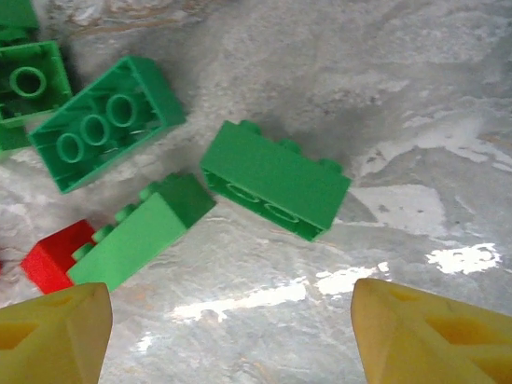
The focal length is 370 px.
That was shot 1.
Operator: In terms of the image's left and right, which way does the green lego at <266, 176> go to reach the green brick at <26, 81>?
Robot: left
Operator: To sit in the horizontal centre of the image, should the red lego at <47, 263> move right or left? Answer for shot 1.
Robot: right
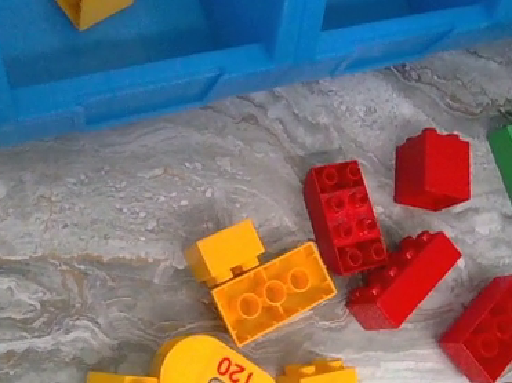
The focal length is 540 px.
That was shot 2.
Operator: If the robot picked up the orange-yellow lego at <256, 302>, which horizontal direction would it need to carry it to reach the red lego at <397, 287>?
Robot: right
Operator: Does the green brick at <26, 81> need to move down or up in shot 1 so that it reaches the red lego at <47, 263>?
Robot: down
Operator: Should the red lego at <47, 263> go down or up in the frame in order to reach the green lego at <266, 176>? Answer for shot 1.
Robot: up
